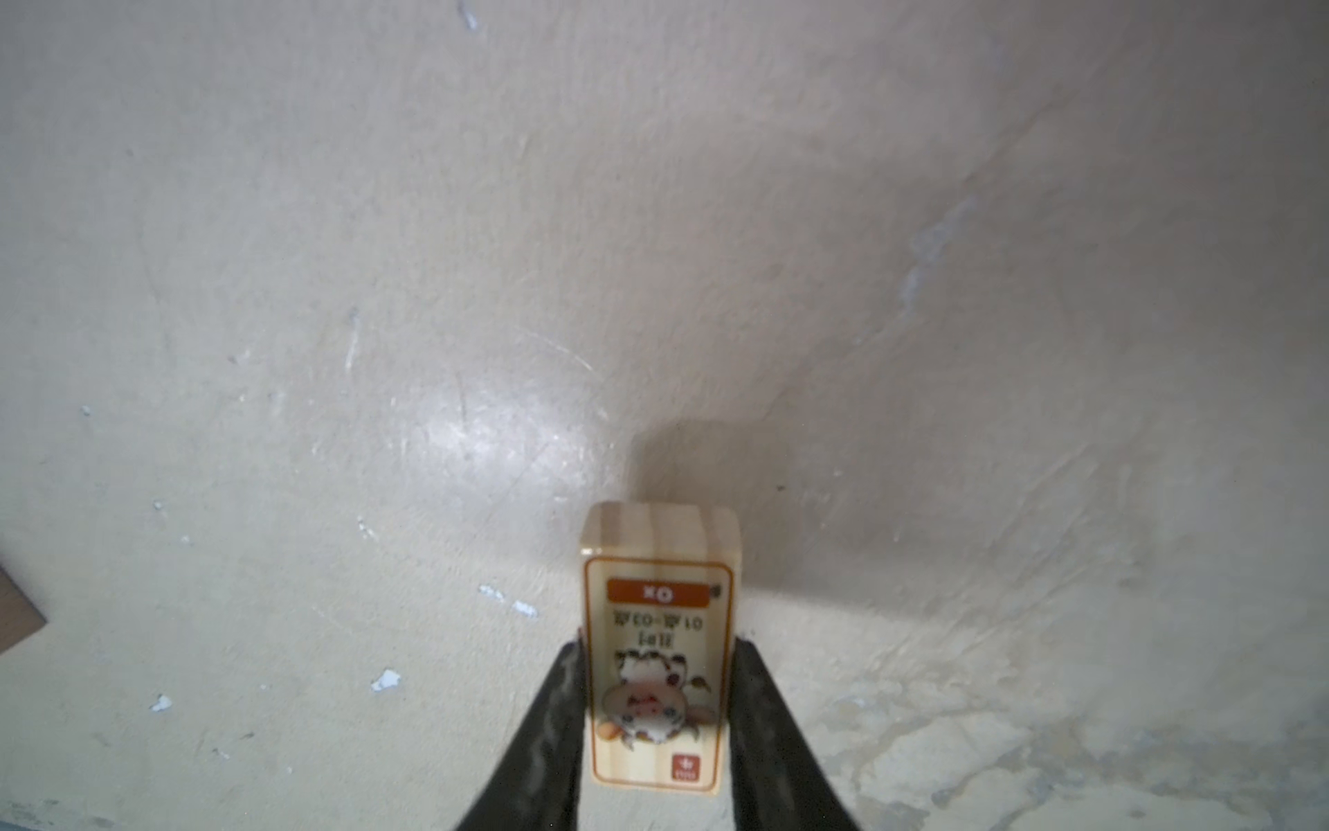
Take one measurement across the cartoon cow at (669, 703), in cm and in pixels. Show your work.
Real span ≈ 2.1 cm
Edge pixels: (605, 695), (712, 709)
Span in the image = √((712 - 605)² + (709 - 695)²) = 108 px
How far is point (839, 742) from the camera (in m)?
0.127
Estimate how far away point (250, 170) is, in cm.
9.2
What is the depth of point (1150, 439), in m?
0.093
